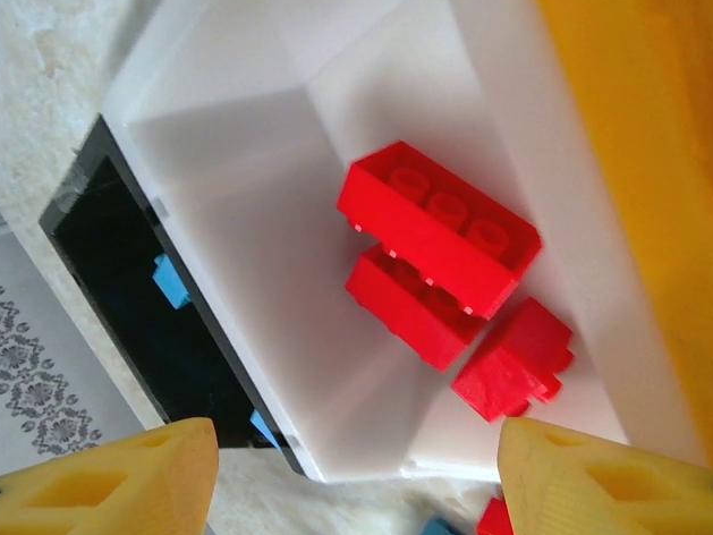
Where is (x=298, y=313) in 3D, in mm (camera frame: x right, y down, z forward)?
(-20, 16, 158)

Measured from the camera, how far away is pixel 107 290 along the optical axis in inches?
8.98

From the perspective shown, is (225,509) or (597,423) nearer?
(597,423)

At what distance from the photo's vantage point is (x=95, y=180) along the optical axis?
0.167 meters

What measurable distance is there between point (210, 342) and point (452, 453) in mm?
156

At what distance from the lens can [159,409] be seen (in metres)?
0.238

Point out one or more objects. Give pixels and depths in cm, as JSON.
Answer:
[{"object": "black bin", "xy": [141, 302], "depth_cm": 23.8}, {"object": "white bin", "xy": [254, 143], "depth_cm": 15.9}]

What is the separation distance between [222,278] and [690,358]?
12.0 centimetres

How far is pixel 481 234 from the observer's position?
0.134 metres

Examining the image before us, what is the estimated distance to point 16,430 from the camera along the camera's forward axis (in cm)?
56.5

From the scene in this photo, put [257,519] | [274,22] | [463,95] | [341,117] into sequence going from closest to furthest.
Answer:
[274,22], [463,95], [341,117], [257,519]

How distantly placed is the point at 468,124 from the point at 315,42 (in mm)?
59

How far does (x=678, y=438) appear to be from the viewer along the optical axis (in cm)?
6.8

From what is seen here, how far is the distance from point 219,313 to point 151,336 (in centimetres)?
11.6

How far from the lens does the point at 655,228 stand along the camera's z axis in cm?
5.8

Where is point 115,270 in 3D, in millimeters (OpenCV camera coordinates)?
(-127, 2, 232)

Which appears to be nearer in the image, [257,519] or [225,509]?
[257,519]

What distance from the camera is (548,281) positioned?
0.154 m
